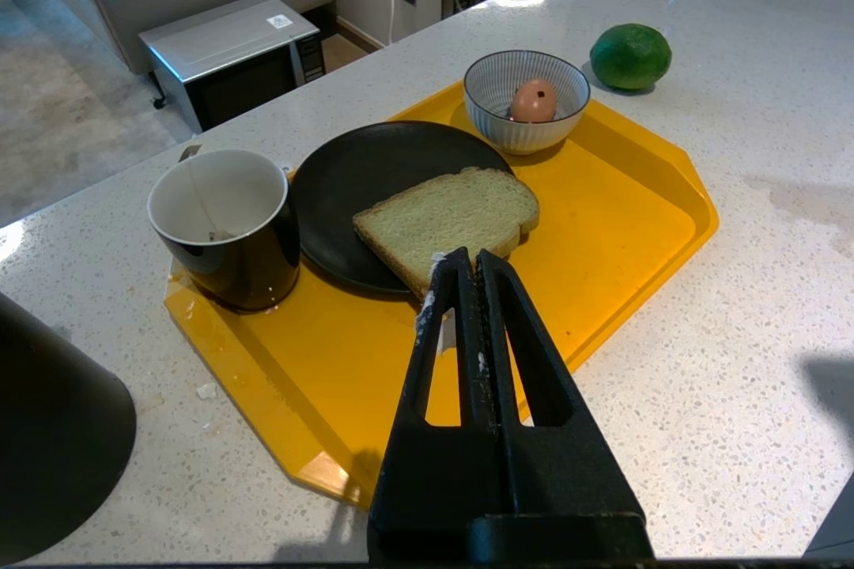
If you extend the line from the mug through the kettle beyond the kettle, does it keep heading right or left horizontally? left
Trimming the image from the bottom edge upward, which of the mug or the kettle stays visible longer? the mug
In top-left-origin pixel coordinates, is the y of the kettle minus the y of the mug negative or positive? positive
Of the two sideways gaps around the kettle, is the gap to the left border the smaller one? yes
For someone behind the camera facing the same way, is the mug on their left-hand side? yes
